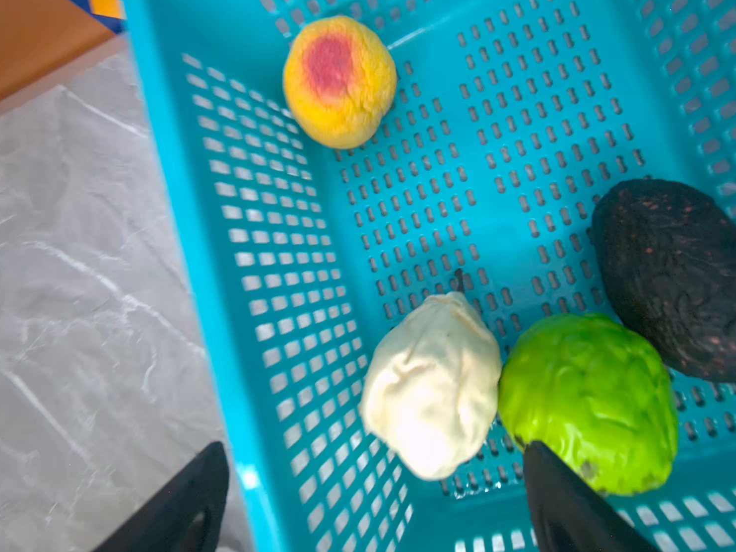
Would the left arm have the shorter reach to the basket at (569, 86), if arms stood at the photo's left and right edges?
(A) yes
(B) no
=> B
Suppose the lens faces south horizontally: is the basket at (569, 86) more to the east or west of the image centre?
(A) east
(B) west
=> B
